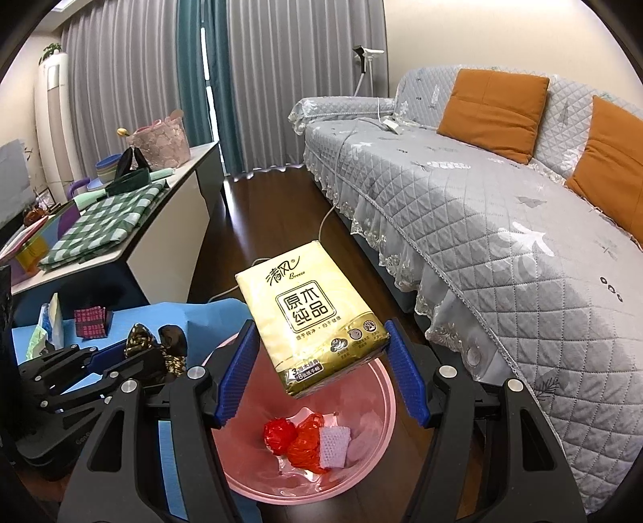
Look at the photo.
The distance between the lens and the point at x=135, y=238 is 323 millimeters.
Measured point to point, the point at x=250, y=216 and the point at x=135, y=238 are 982 millimeters apart.
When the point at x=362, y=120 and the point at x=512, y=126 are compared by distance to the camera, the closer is the point at x=512, y=126.
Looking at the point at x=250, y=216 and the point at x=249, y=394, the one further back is the point at x=250, y=216.
